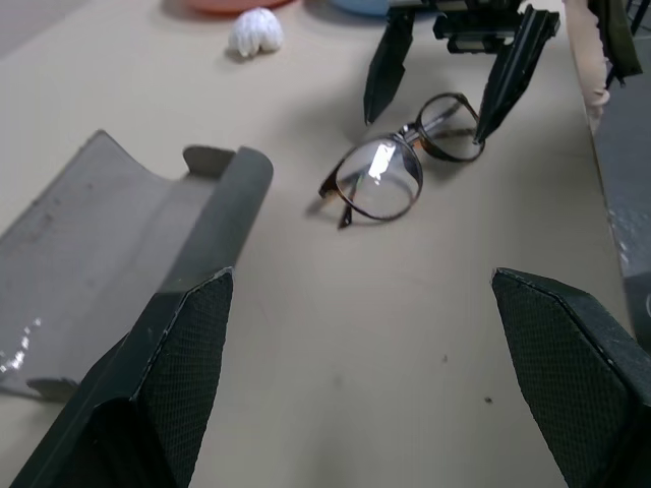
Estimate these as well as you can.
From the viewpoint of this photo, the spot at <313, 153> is 272 mm away.
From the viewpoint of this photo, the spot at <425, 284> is 197 mm away.
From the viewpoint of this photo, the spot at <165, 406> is 64 mm away.
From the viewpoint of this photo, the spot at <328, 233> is 226 mm away.
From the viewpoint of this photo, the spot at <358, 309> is 192 mm away.
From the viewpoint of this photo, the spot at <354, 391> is 167 mm away.
